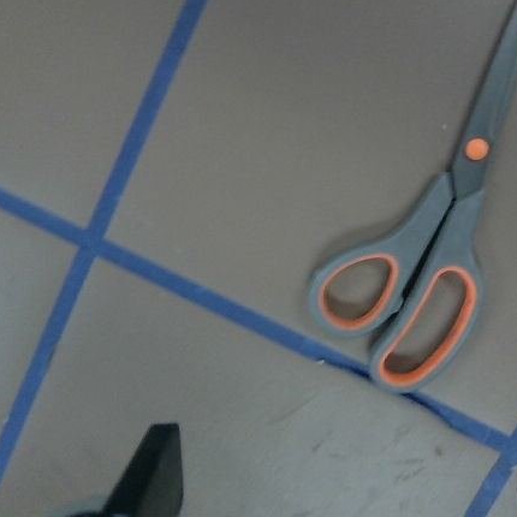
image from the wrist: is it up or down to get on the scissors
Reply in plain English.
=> Head up to aim at the scissors.
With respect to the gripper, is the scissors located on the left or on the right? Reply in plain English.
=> Pretty sure it's right.
